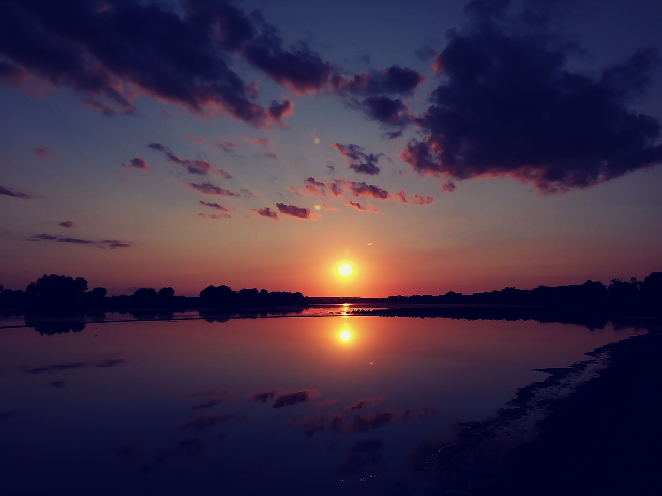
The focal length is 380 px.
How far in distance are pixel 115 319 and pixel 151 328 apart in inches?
899

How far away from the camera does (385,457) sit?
12.0 m

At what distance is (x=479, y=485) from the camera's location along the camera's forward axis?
1009 cm

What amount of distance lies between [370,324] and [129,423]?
5366cm

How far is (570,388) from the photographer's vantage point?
65.8 feet

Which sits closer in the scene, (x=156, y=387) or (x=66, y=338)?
(x=156, y=387)

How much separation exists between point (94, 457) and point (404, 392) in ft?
45.3

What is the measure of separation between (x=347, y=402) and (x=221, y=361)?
519 inches

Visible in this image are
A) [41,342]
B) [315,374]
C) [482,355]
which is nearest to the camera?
[315,374]

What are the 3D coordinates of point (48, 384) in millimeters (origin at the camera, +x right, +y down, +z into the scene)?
(-15633, 7580, 21062)

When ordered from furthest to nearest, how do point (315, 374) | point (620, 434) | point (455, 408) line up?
1. point (315, 374)
2. point (455, 408)
3. point (620, 434)

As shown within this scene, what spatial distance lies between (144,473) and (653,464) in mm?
14746

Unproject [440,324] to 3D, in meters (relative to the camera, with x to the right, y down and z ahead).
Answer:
(19.12, 13.27, 66.12)

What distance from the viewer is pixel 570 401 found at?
58.1 feet

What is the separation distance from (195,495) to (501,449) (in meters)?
9.45

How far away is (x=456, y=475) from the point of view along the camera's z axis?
35.4ft

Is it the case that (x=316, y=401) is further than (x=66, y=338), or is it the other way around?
(x=66, y=338)

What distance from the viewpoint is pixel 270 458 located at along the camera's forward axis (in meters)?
12.1

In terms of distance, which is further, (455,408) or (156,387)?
(156,387)

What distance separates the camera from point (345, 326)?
6269cm

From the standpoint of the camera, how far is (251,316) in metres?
79.9

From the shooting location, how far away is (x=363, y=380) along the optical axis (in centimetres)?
2284

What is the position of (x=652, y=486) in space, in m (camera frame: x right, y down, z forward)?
(8.26, 6.13, 9.77)
